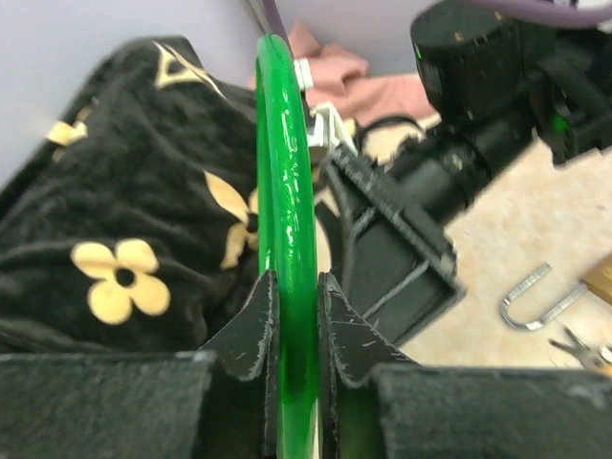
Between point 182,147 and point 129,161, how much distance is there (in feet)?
0.221

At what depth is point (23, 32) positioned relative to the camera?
559mm

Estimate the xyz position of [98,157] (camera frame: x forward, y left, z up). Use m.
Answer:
(0.499, 0.254, 0.088)

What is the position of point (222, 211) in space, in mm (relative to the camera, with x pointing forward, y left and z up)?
(541, 110, 23)

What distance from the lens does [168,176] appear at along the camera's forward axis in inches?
20.17

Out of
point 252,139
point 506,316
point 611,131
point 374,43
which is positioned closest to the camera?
point 611,131

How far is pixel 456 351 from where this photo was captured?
1.412ft

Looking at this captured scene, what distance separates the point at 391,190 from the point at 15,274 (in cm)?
42.9

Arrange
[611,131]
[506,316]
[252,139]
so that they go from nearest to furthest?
1. [611,131]
2. [506,316]
3. [252,139]

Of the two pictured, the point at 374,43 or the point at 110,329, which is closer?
the point at 110,329

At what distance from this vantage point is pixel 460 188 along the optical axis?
0.265 metres

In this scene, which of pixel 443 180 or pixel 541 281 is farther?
pixel 541 281

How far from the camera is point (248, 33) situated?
876mm

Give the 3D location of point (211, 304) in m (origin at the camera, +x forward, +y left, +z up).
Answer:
(0.547, 0.125, -0.099)

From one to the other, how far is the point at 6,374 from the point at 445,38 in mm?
241

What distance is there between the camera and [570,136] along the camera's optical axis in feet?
0.825

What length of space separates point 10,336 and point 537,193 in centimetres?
60.3

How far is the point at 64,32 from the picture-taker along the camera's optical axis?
599mm

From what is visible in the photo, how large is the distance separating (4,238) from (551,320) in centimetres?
60.8

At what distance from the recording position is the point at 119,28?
2.165ft

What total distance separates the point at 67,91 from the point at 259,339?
67.0cm

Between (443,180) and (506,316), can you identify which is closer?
(443,180)

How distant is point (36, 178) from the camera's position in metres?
0.551
